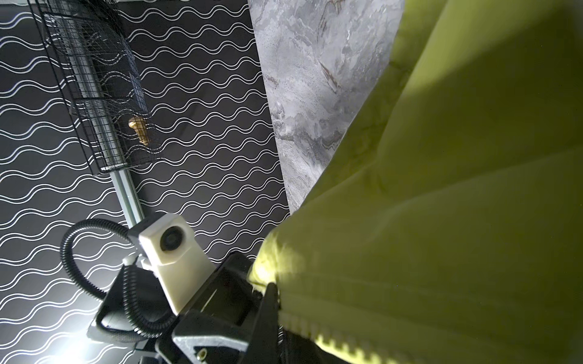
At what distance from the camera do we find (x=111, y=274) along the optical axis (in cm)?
51.6

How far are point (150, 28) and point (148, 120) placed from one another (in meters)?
0.207

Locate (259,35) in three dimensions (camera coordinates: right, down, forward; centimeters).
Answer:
(-5.1, -30.7, 47.0)

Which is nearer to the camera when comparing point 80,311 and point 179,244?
point 179,244

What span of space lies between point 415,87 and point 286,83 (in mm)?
302

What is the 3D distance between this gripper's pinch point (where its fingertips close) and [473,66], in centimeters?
14.4

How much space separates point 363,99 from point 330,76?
6.7 cm

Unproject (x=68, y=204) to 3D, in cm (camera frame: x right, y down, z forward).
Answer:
(-49.5, 5.9, 47.4)

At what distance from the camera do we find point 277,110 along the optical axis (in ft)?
1.567

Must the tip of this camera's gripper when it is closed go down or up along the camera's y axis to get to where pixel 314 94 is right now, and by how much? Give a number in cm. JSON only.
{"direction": "up", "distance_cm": 16.9}

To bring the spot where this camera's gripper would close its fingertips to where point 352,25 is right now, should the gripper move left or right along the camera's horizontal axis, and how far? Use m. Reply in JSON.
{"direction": "right", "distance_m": 0.074}

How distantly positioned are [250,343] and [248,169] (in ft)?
1.824

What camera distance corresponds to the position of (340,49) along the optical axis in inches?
9.23

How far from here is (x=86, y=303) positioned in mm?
504

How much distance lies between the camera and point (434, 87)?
0.384 feet

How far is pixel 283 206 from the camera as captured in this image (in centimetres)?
65.5

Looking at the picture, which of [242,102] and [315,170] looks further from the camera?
[242,102]

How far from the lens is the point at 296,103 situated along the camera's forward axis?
14.85 inches

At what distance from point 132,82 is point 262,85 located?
32.3cm

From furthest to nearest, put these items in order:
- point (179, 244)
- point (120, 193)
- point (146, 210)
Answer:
1. point (146, 210)
2. point (120, 193)
3. point (179, 244)

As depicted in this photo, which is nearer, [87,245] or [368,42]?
[368,42]

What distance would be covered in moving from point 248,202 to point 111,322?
0.429 m

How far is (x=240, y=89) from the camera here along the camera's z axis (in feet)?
1.885

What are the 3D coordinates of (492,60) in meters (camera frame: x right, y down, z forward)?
(0.103, -0.053, 0.099)

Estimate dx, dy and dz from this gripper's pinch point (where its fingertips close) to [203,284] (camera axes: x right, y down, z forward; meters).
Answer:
(-0.071, 0.043, 0.096)

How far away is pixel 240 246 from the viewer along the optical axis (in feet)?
2.050

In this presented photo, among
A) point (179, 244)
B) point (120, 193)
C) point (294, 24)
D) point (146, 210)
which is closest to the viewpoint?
point (179, 244)
